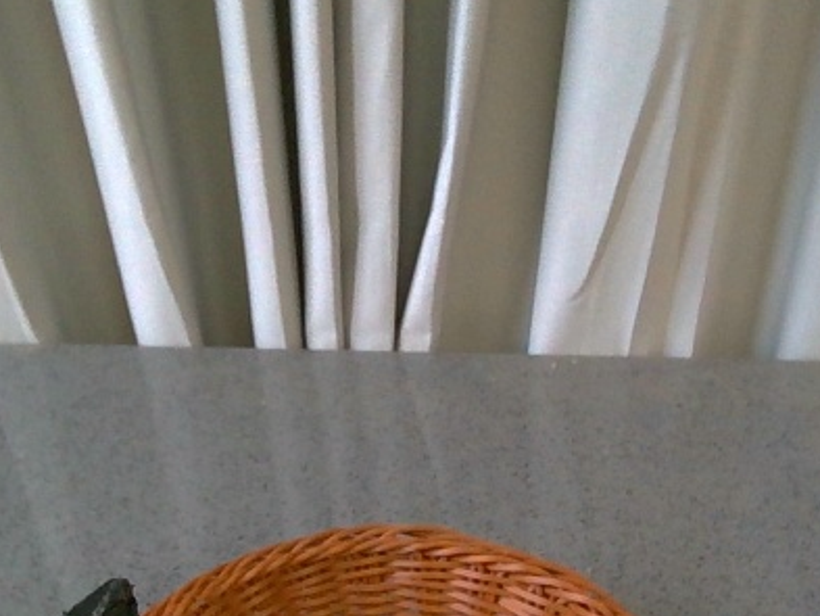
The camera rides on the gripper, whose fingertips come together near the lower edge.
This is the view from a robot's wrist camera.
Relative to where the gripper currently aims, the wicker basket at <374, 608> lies 2.6cm left and 18.4cm down.
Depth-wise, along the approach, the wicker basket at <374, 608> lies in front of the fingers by 19.9cm.
